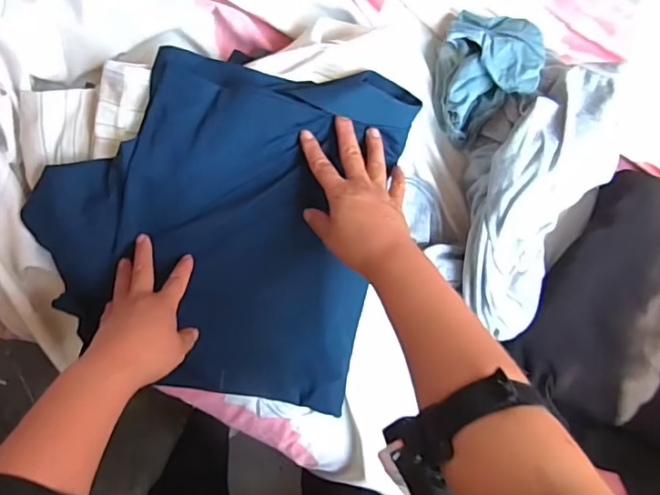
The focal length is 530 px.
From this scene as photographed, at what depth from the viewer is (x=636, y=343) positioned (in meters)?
0.642

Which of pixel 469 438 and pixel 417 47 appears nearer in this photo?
pixel 469 438

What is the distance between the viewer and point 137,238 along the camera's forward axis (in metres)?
0.527

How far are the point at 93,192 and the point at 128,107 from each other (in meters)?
0.089

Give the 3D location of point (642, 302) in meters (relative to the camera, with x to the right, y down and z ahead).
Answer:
(0.364, 0.064, 0.622)

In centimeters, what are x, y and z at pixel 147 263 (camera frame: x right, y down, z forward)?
(-17.8, 1.6, 50.5)

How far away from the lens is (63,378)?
0.370m

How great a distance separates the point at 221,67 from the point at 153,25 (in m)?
0.120

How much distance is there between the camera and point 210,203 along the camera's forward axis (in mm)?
518

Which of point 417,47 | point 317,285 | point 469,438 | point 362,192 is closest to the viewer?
point 469,438

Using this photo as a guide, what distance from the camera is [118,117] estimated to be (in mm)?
503

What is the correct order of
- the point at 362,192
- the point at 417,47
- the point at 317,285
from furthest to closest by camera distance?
the point at 417,47 > the point at 317,285 > the point at 362,192

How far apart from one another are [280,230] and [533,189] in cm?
25.6

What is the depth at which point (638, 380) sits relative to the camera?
646mm

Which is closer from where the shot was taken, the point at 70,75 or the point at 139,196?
the point at 139,196

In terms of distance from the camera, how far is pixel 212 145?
497 mm

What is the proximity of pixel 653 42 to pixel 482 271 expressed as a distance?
352mm

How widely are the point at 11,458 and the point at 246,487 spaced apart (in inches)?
39.84

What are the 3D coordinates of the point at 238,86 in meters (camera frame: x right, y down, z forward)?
(-0.085, -0.148, 0.482)

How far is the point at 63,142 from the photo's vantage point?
1.719 feet

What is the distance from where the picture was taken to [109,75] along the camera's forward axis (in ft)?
1.634

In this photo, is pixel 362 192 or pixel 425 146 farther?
pixel 425 146

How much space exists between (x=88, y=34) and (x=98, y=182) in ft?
0.541
